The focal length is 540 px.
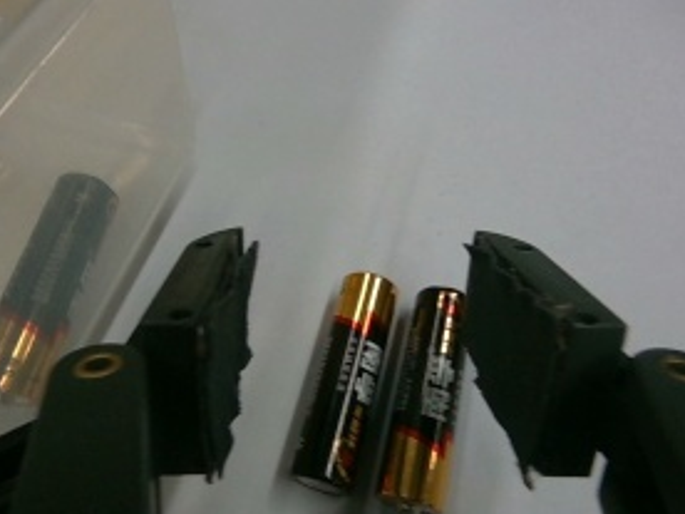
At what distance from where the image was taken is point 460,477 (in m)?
0.120

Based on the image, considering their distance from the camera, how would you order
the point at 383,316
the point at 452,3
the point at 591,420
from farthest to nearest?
the point at 452,3 > the point at 383,316 > the point at 591,420

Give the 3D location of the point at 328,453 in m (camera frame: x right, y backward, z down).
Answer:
(-0.003, -0.110, 0.040)

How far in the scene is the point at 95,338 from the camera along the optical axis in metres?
0.130

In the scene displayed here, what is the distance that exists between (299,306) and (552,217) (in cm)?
7.7

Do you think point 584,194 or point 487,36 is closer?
point 584,194

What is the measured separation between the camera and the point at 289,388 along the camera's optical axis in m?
0.128

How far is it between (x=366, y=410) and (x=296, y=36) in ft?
0.461

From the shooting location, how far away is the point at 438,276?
0.146 m

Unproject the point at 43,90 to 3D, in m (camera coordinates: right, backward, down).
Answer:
(-0.102, -0.177, -0.057)

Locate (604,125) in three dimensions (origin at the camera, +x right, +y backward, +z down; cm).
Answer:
(8.4, -17.8, -4.2)

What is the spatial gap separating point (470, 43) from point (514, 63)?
0.018m

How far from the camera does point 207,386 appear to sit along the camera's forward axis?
0.072 m

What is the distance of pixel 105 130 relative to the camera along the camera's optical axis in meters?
0.169

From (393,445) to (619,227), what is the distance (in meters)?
0.094

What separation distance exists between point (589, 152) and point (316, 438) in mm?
123

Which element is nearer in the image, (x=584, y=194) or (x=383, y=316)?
(x=383, y=316)

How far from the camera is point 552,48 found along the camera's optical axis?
0.197 meters

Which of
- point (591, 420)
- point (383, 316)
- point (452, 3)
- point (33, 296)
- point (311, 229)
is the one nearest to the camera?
point (591, 420)

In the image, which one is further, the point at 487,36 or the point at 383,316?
the point at 487,36

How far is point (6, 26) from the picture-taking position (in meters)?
0.189

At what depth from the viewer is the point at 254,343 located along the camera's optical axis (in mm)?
134
